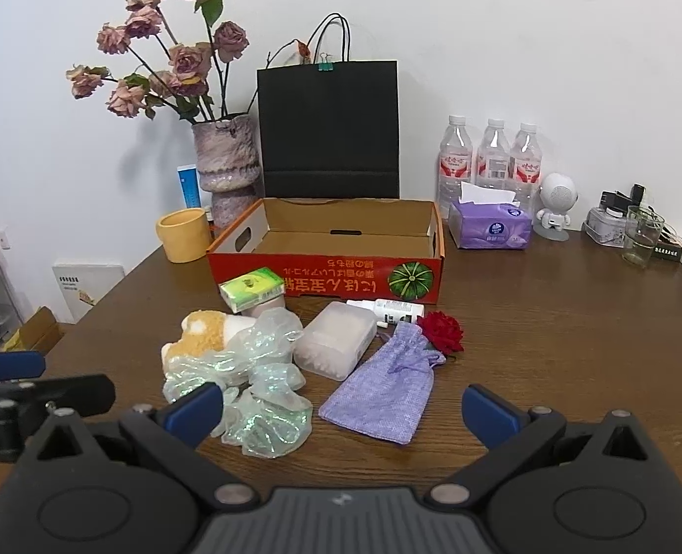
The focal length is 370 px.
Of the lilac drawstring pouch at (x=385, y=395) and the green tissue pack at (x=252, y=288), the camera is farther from the green tissue pack.
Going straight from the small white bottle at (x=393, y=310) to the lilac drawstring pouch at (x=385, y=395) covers thirteen centimetres.
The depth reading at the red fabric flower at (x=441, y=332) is thirty-nine centimetres.
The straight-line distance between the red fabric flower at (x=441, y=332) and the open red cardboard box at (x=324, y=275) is eighteen centimetres.
